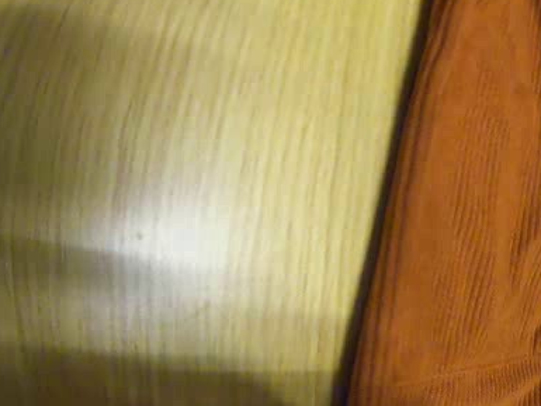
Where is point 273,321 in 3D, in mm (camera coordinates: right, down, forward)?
(0, 36, 118)

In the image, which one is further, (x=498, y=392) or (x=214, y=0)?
(x=498, y=392)

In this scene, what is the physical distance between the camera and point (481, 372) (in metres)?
0.146

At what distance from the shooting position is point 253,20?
0.111 metres

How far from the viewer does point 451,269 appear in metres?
0.137

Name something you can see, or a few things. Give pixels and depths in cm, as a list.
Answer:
- orange ribbed shirt [531, 191]: 15.6 cm
- yellow wooden table [85, 179]: 9.7 cm

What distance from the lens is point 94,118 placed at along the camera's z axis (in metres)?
0.097

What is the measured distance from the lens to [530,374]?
0.164m

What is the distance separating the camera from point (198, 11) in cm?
10.5

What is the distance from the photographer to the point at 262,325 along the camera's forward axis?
11.7 cm

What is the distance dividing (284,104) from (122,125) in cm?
4.2

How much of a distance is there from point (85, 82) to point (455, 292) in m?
0.132

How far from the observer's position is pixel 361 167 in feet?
0.419

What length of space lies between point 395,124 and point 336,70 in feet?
0.088

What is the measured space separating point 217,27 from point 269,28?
0.048 ft

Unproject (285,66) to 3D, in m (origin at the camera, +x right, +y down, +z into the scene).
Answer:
(0.002, -0.041, 0.117)

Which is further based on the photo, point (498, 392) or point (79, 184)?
point (498, 392)
